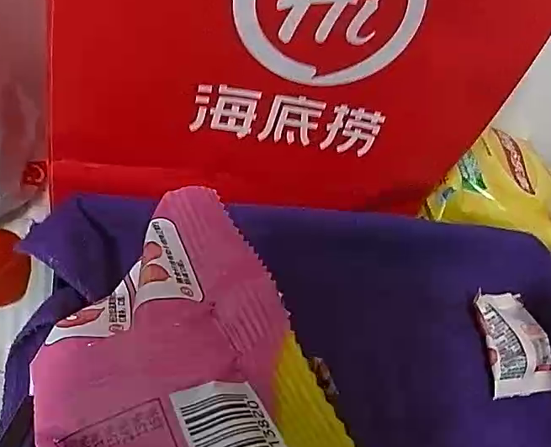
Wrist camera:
(1) depth of the purple towel near x=408, y=330
Solution: Approx. 11.4 inches.
(2) Depth reading at point x=475, y=155?
Solution: Approx. 14.4 inches.
(3) How far into the scene is the small white-and-red packet near x=513, y=347, counting from the camera?
Solution: Approx. 11.3 inches.
(4) Work out how far the purple towel near x=408, y=330 is from the small white-and-red packet near x=513, y=347.
Solution: Approx. 2.8 inches.
(5) Which is at less depth: point x=34, y=154 or point x=82, y=254?
Solution: Point x=82, y=254.
(6) How far away from the viewer does point x=334, y=65 sit?
Solution: Approx. 8.8 inches.
(7) Distance between point x=34, y=154 and point x=422, y=100 please
Solution: Approx. 8.3 inches.
